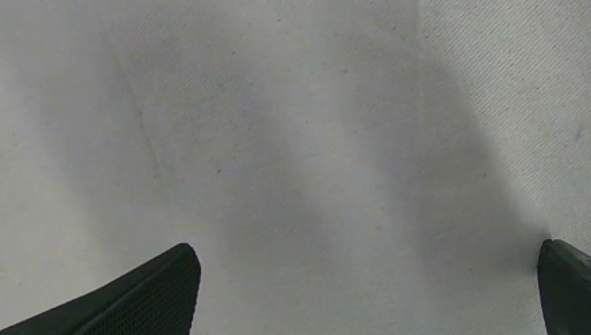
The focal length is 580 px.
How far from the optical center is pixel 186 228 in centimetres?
16.9

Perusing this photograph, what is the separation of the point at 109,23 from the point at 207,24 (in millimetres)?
26

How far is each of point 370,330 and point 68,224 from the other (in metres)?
0.09

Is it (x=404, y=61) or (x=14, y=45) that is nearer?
(x=404, y=61)

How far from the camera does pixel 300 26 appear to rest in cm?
14.2

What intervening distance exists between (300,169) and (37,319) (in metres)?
0.07

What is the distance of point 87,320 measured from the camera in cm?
9.7

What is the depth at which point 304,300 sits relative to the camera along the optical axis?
0.544 feet

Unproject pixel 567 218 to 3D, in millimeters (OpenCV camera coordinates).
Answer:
(68, 13, 138)

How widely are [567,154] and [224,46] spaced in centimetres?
8.8

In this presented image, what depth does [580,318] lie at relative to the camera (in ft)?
0.36

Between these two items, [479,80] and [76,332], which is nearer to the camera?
[76,332]

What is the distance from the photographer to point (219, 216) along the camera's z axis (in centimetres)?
16.5

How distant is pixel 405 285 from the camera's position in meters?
0.16

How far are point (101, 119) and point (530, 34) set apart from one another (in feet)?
0.37

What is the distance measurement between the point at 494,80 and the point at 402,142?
27 millimetres

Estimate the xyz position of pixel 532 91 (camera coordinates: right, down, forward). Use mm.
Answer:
(56, -18, 131)

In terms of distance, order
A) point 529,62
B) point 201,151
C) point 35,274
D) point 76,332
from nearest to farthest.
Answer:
point 76,332 < point 529,62 < point 201,151 < point 35,274

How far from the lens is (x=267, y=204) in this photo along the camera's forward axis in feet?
0.52

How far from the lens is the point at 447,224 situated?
0.15 metres

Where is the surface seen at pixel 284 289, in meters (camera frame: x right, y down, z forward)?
(-0.003, 0.035, 0.167)

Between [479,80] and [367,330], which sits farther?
[367,330]

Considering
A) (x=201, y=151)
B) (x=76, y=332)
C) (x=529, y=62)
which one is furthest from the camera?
(x=201, y=151)
